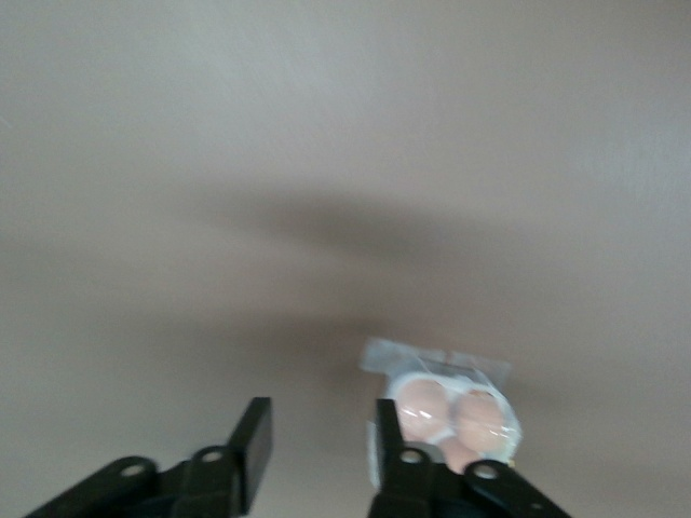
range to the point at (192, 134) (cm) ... 30
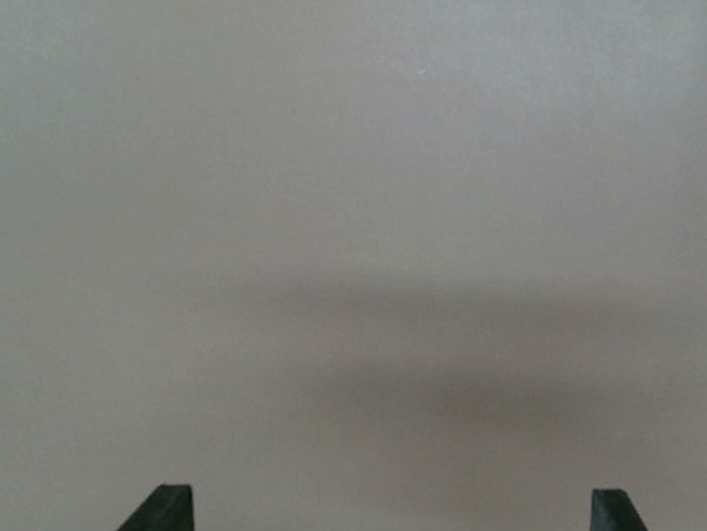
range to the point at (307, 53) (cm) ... 56
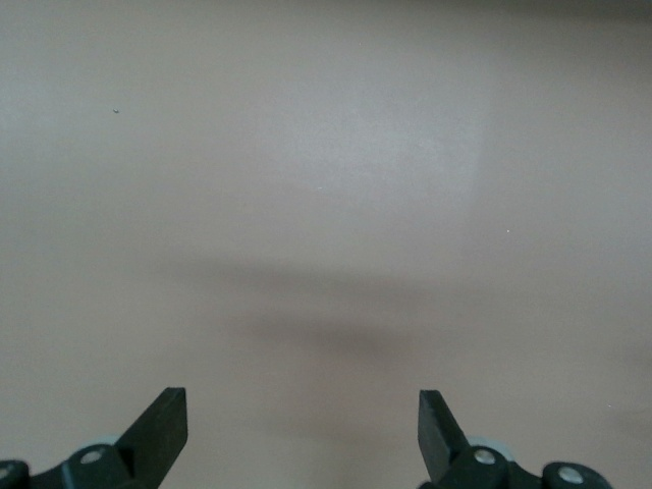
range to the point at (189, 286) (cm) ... 59
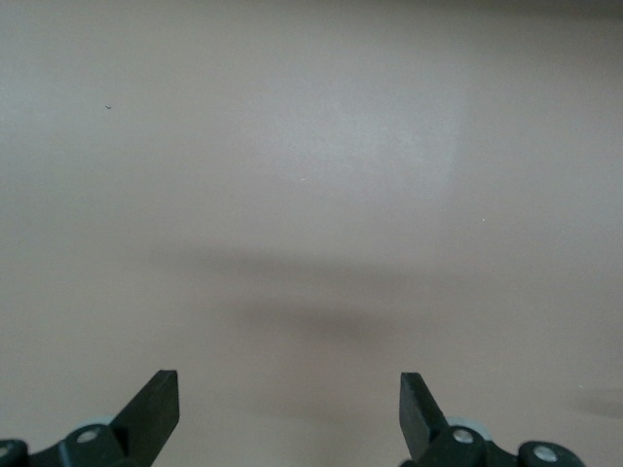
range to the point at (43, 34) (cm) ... 56
